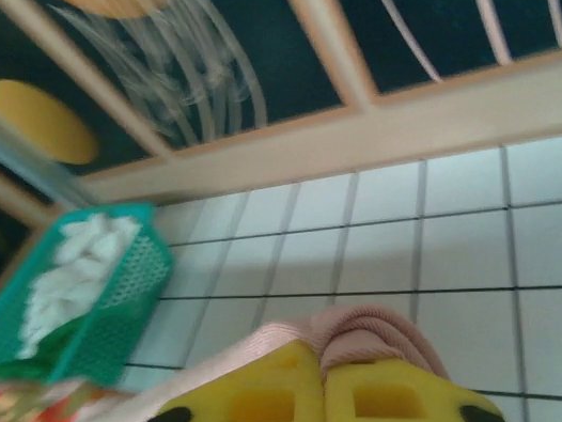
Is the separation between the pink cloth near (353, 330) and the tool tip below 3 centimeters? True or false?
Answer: true
